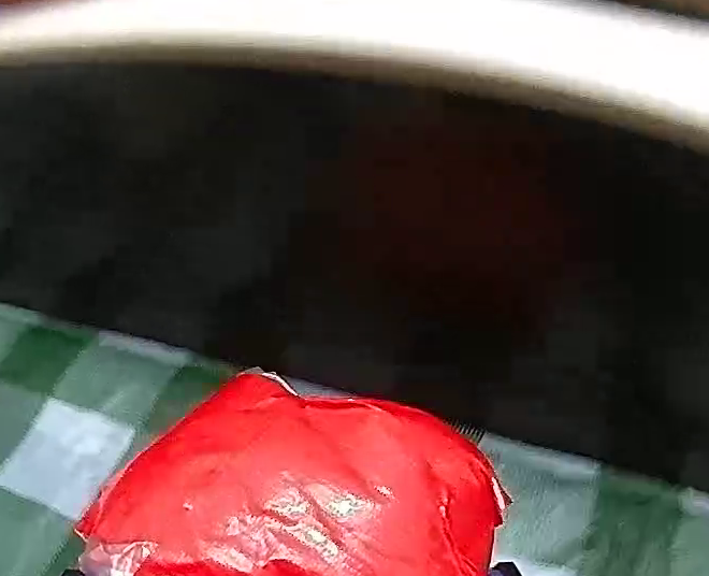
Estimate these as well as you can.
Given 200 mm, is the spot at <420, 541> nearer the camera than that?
Yes
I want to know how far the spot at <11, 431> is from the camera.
Approximately 170 mm
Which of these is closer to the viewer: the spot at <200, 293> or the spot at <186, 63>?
The spot at <186, 63>
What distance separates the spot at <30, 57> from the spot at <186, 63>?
Approximately 47 mm
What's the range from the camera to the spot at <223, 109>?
Approximately 142 mm
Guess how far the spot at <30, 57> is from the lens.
Approximately 148 mm
